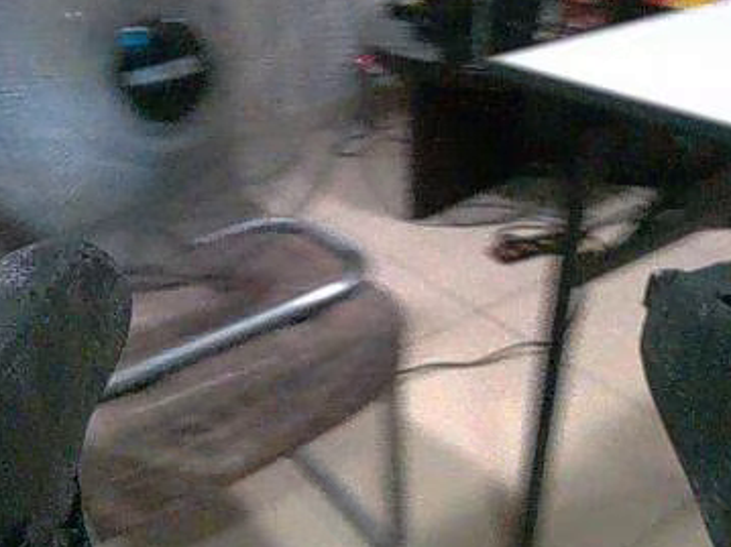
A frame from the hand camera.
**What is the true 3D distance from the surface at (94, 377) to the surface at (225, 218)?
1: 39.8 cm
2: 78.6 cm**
2

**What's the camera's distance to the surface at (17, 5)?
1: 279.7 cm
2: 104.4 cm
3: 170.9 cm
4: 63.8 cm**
4

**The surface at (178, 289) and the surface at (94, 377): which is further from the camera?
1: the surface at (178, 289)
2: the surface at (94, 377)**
1

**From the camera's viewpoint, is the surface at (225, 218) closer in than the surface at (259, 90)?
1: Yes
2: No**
2

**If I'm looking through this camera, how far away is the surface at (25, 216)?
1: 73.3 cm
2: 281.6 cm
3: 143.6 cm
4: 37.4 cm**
1

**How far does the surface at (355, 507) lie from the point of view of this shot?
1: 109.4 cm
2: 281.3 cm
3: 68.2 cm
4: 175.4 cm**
1

